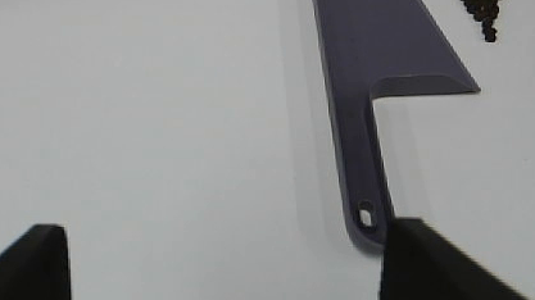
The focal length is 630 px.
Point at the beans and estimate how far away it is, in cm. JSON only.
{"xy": [484, 3], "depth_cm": 54.0}
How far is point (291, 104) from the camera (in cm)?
47.6
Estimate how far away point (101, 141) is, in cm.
45.8
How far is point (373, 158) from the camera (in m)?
0.435
